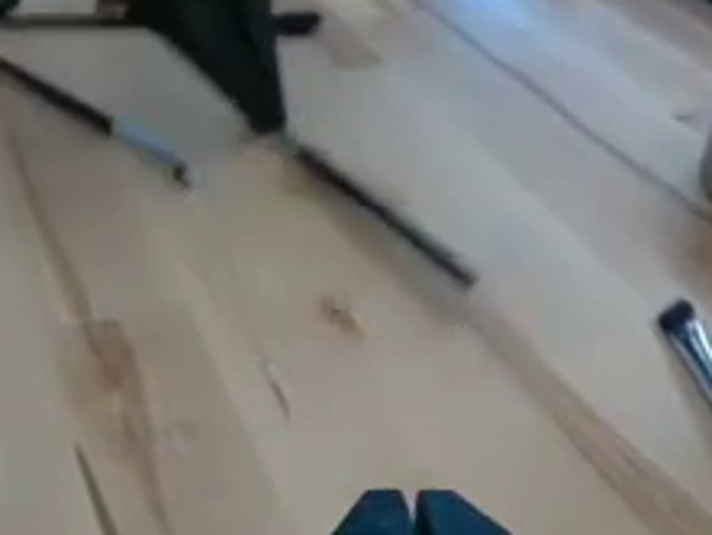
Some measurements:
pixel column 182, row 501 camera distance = 9.9 inches.
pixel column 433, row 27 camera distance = 19.9 inches.
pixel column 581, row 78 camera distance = 18.2 inches.
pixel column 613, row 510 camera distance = 10.0 inches.
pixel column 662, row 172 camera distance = 15.6 inches.
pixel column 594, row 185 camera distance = 15.2 inches.
